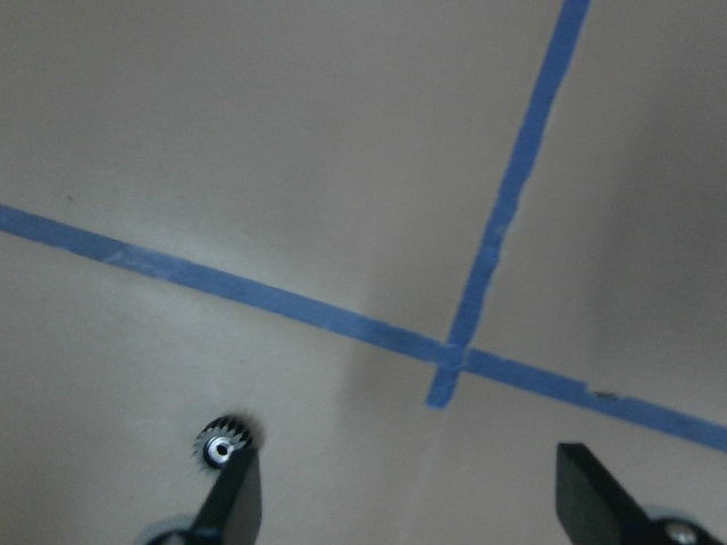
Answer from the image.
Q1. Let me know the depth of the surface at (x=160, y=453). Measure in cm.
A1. 21.4 cm.

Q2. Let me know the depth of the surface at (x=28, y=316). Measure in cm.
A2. 21.0 cm.

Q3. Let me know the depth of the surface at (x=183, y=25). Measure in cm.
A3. 20.3 cm.

